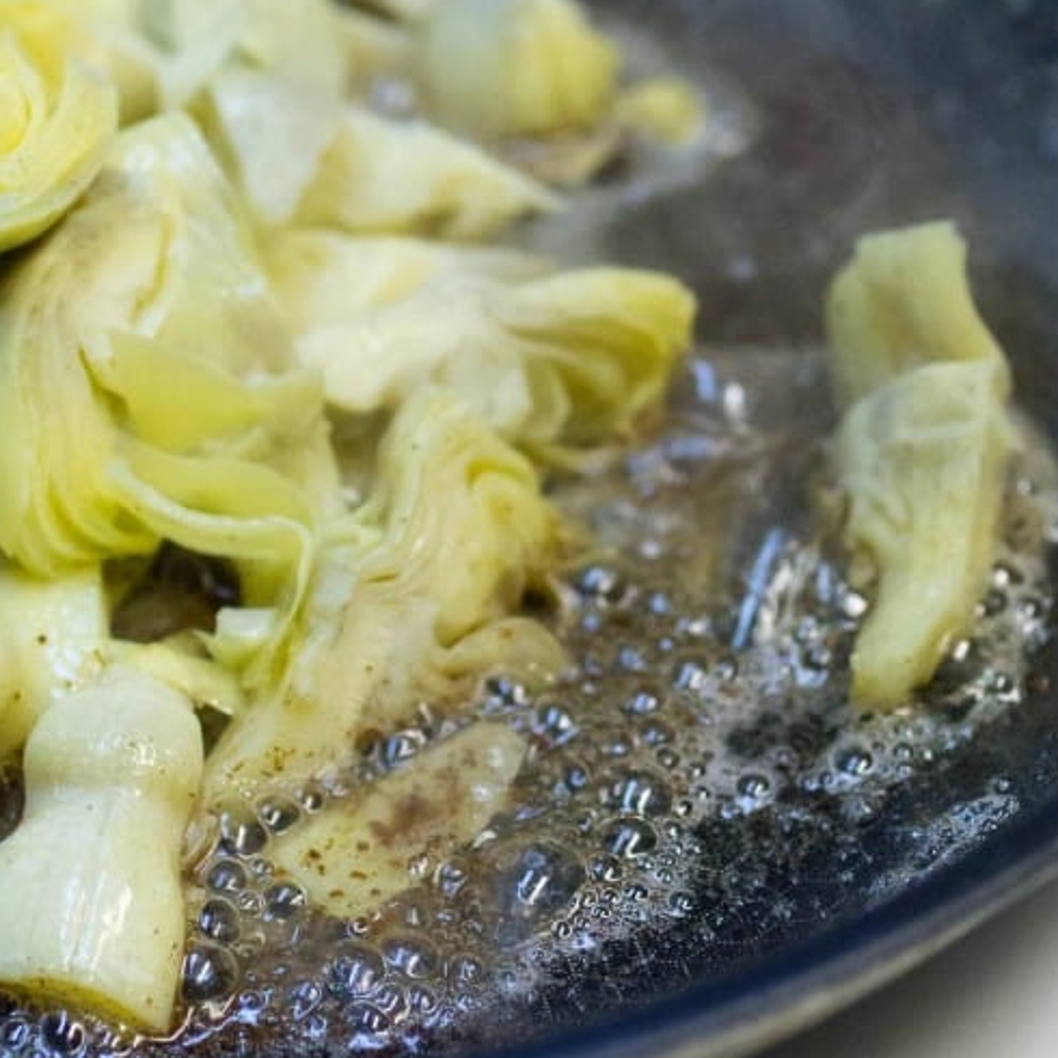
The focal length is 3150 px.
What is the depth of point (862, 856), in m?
0.262
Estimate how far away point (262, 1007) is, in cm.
25.4
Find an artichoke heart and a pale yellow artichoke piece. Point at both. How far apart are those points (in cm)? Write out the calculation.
Artichoke heart: at (914, 452), depth ~ 28.8 cm
Pale yellow artichoke piece: at (141, 381), depth ~ 27.4 cm
Difference across the image ~ 6.9 cm
Depth difference = 28.8 - 27.4 = 1.4 cm
Distance = sqrt(difference across the image**2 + depth difference**2) = sqrt(6.9**2 + 1.4**2) = 7.0 cm
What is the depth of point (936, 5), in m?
0.355
